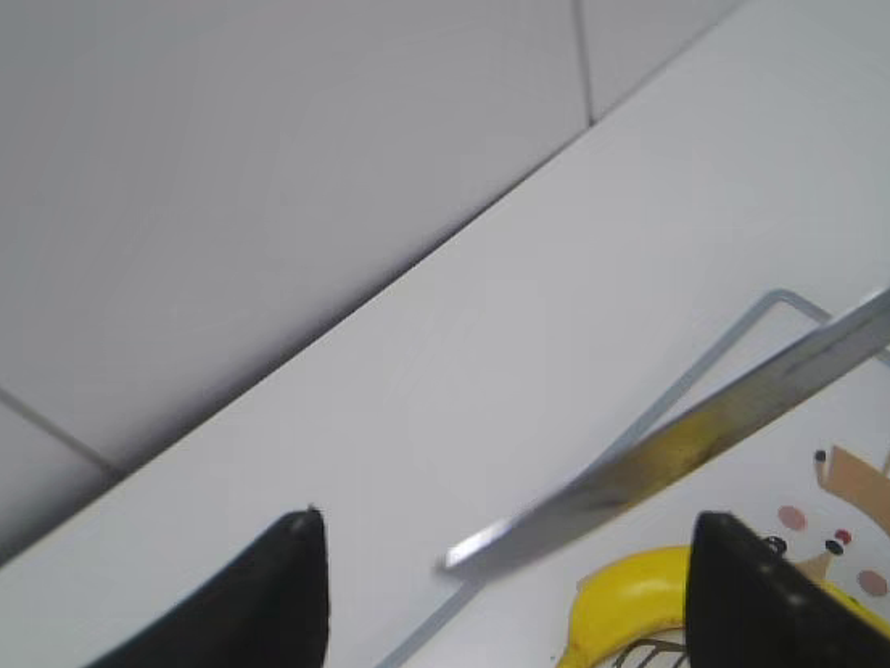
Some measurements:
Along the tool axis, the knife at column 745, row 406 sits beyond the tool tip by 0.287 m.
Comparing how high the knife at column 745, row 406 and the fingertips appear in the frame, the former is higher.
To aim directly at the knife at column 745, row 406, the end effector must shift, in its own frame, down.
